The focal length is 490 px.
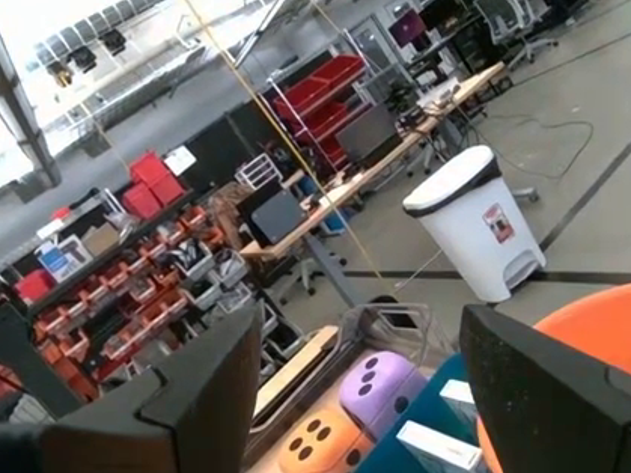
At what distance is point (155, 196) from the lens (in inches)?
90.99

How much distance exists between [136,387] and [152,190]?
237.4 cm

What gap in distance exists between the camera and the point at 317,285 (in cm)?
413.0

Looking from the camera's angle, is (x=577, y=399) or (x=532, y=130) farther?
(x=532, y=130)

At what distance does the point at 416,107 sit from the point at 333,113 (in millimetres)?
2139

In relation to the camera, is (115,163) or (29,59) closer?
(29,59)

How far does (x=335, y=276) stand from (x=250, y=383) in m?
2.764

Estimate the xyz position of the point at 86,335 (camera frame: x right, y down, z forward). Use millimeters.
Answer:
(-1079, 465, 2268)

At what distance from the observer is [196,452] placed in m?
0.065

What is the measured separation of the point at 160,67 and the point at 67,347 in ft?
10.158

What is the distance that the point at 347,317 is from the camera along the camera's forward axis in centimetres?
77.5

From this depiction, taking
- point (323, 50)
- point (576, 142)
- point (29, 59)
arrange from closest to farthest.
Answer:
point (576, 142), point (29, 59), point (323, 50)

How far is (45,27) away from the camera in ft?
11.840

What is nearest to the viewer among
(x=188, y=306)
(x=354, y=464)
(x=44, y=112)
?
(x=354, y=464)

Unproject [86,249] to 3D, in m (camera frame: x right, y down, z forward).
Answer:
(-1.065, 0.060, 2.246)

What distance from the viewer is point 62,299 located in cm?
223.1

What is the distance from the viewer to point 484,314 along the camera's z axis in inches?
3.78

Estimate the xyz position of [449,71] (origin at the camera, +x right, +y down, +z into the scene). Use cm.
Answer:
(142.6, -175.5, 520.3)

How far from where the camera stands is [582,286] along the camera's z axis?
200.6 centimetres

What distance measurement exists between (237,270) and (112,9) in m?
2.873

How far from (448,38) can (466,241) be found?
381.8 cm

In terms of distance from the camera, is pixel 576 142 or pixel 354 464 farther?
pixel 576 142

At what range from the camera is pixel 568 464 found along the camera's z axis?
67mm
